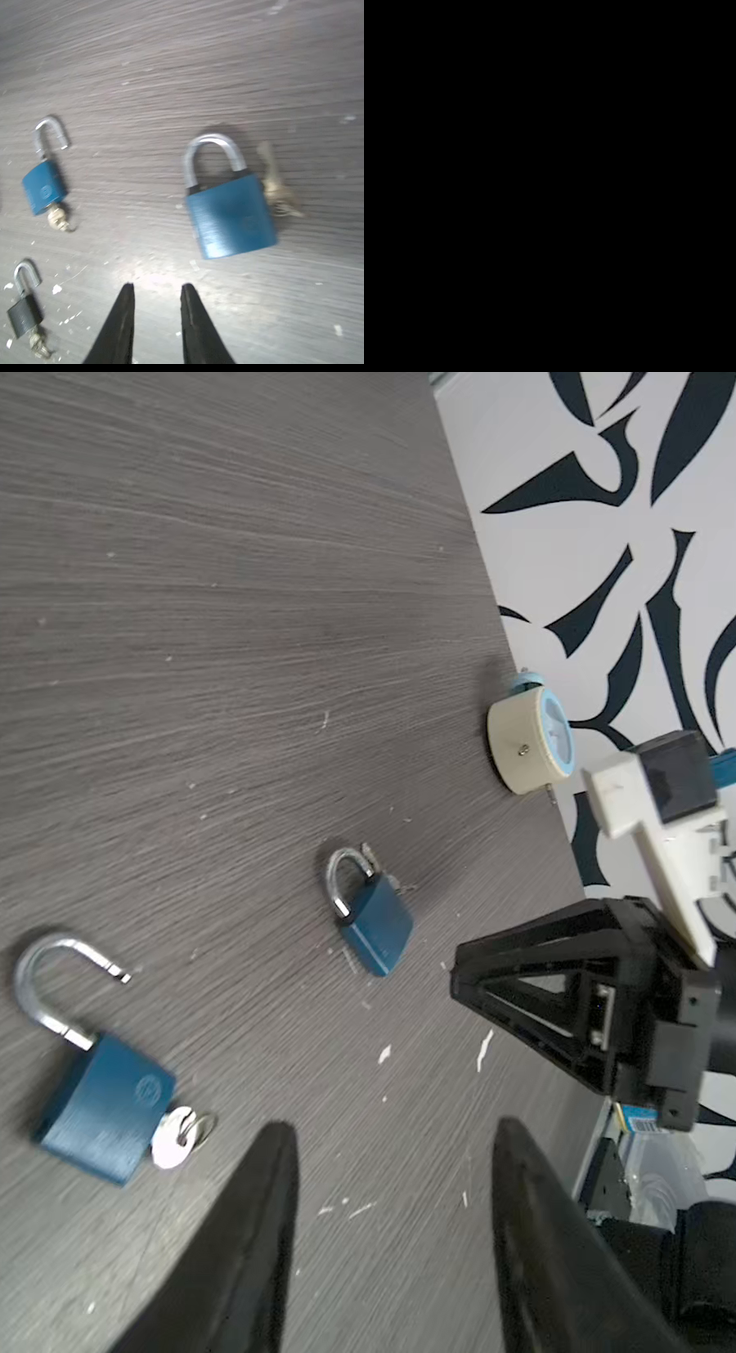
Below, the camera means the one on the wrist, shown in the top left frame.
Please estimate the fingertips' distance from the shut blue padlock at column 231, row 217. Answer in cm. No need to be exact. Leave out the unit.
6
